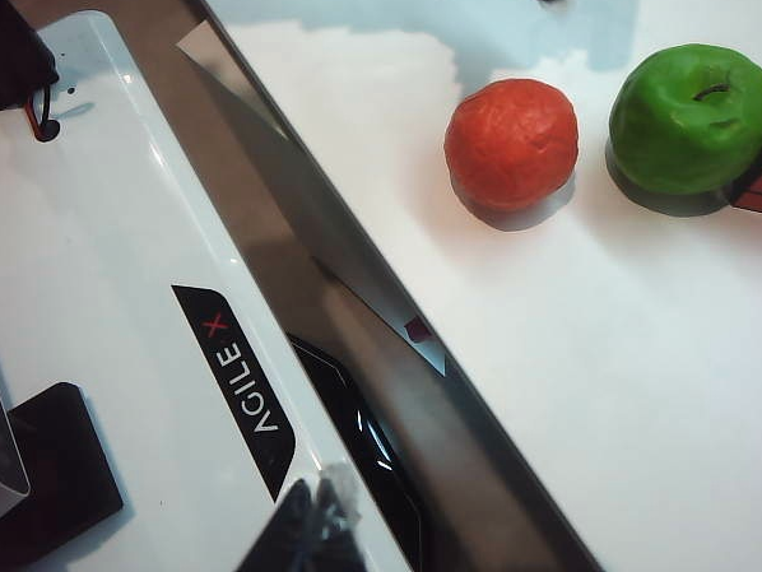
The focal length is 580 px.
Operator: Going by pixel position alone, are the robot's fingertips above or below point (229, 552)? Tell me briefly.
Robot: The robot's fingertips appear above point (229, 552) in the photo.
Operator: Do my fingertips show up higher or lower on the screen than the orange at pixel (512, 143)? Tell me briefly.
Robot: The fingertips are lower in the photo.
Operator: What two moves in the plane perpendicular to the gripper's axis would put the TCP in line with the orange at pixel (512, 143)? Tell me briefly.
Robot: Go 8 centimetres to the right and 2 centimetres down.
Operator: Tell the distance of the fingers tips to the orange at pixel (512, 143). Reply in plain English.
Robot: Distance from the fingertips to the orange at pixel (512, 143): 24 centimetres.
